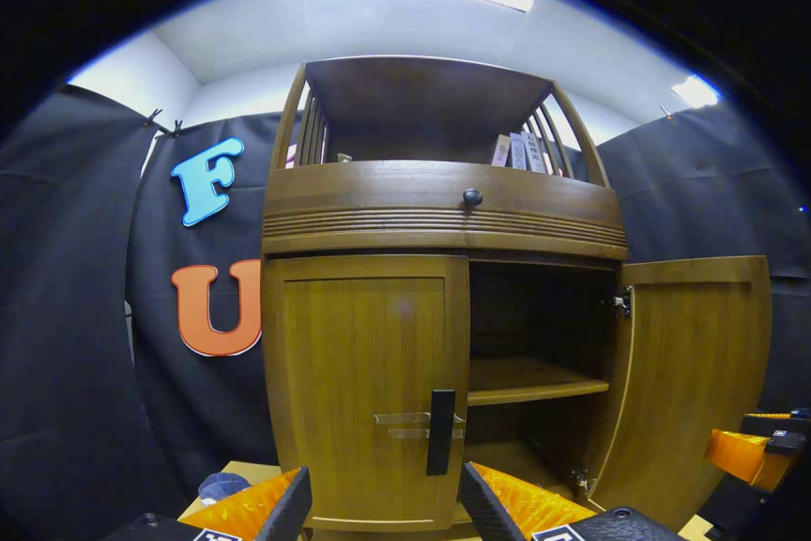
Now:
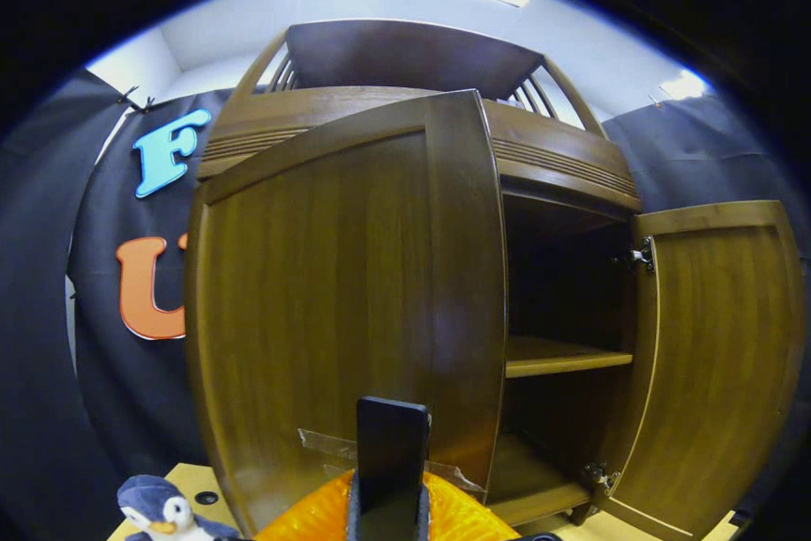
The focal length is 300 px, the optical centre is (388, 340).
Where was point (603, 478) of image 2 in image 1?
[583, 482]
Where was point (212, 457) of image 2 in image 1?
[280, 459]
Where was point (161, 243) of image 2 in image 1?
[213, 271]
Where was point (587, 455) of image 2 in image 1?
[573, 463]
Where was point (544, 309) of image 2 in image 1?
[548, 335]
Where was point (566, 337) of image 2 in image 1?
[563, 362]
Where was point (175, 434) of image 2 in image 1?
[228, 436]
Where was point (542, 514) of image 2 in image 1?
hidden
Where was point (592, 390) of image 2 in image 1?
[580, 408]
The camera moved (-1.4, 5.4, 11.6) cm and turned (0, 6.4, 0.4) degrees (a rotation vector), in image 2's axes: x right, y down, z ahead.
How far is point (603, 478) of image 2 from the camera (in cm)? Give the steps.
Same point in image 1: (583, 482)
Lens distortion: too large to triangulate
Estimated depth ≈ 32.3 cm
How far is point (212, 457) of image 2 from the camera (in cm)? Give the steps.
Same point in image 1: (280, 459)
Lens distortion: too large to triangulate
Estimated depth ≈ 25.8 cm
